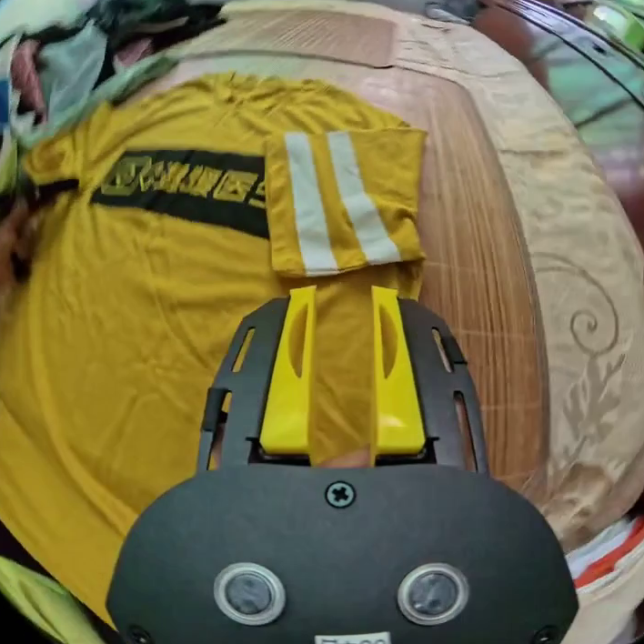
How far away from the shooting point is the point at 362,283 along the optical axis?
0.889 ft

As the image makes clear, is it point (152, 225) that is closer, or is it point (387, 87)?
point (152, 225)

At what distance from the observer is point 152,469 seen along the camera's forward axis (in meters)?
0.213

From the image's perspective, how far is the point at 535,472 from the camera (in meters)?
0.200

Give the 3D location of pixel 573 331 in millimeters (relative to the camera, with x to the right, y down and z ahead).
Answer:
(335, 21, 238)

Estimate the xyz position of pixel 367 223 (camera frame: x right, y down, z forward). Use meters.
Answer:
(0.053, -0.118, 0.289)

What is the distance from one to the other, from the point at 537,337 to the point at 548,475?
0.580 feet

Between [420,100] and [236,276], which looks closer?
[236,276]

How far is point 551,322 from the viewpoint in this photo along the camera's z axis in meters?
0.252

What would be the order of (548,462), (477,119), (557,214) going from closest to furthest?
(548,462), (557,214), (477,119)

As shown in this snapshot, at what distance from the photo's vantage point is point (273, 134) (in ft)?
1.096

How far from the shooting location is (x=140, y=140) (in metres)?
0.335

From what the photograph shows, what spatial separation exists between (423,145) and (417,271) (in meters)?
0.242

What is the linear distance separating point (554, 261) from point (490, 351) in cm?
19.6

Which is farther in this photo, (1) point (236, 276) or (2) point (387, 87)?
(2) point (387, 87)

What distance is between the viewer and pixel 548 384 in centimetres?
23.1

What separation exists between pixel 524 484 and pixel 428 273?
279 millimetres

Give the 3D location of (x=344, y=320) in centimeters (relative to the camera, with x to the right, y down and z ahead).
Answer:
(2.3, -0.1, 26.0)

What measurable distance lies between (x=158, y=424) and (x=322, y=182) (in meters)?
0.347

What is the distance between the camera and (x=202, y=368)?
245 millimetres

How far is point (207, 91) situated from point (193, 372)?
1.806 ft

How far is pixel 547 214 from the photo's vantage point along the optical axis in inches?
11.43

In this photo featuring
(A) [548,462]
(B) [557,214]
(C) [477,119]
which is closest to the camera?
(A) [548,462]
